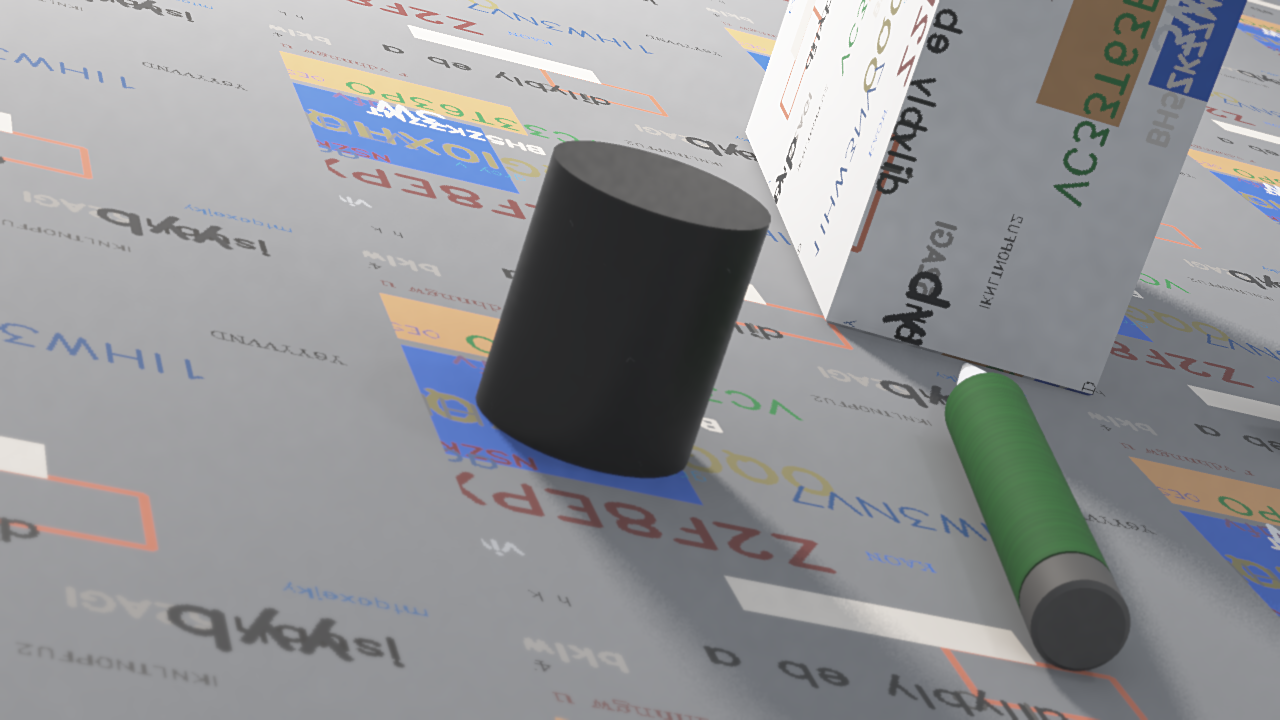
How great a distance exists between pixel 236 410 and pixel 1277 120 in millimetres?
653

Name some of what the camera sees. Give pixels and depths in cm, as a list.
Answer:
- marker (1036,524): 47.3 cm

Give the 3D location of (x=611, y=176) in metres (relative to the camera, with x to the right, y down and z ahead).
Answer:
(-0.005, -0.031, 0.470)

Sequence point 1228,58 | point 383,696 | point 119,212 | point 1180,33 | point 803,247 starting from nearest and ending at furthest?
point 383,696 → point 119,212 → point 1180,33 → point 803,247 → point 1228,58

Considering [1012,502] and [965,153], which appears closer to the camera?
[1012,502]

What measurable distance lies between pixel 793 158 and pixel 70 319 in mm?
249

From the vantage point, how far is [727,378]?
541 millimetres

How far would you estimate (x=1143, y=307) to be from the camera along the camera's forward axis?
2.288 ft

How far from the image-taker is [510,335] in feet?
1.561

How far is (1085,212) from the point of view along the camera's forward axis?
0.593m

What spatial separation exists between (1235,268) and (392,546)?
1.345ft

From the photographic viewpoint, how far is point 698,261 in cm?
46.2

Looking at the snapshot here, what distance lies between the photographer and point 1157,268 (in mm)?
742

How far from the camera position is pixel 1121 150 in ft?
1.932

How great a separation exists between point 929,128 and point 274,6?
7.86 inches

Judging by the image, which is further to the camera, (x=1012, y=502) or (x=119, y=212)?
(x=119, y=212)

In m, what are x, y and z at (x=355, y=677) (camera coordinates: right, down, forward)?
(-0.038, 0.042, 0.373)

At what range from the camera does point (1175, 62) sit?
0.583 m
